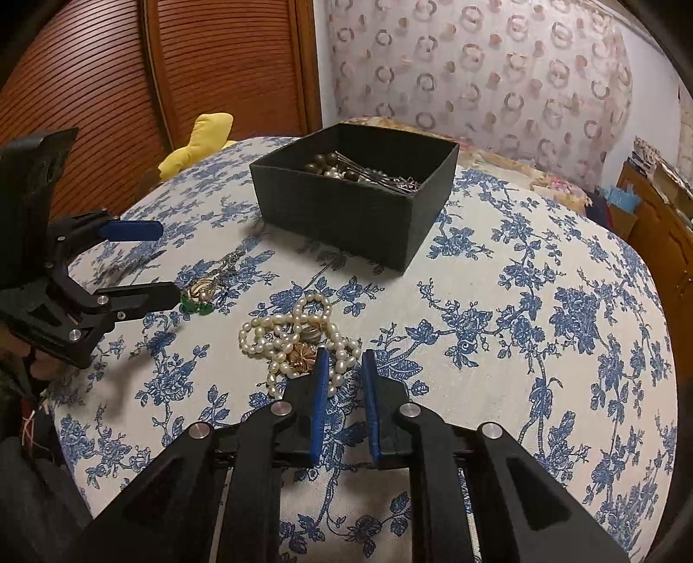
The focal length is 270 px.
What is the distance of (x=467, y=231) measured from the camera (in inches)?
7.94

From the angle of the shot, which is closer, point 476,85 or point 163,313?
point 163,313

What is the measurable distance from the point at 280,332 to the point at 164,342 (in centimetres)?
8.4

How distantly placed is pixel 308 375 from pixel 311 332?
43mm

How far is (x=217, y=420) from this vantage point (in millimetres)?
114

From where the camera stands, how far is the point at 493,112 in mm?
1341

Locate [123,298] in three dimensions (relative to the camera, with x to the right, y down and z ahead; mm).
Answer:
(-121, 4, 108)

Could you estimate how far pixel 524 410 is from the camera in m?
0.107

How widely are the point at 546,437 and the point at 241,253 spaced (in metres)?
0.237

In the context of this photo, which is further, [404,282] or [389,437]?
[404,282]

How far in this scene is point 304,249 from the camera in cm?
19.3

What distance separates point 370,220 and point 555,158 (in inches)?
81.97

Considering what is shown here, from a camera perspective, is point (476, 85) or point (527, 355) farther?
point (476, 85)

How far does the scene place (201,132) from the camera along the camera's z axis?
49.6 centimetres

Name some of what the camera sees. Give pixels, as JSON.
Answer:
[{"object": "pearl necklace", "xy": [295, 336]}]

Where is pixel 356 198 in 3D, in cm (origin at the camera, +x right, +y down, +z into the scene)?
(0.6, -5.4, 14.7)

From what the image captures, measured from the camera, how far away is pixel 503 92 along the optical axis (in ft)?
3.900

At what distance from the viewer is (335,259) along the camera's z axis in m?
0.185
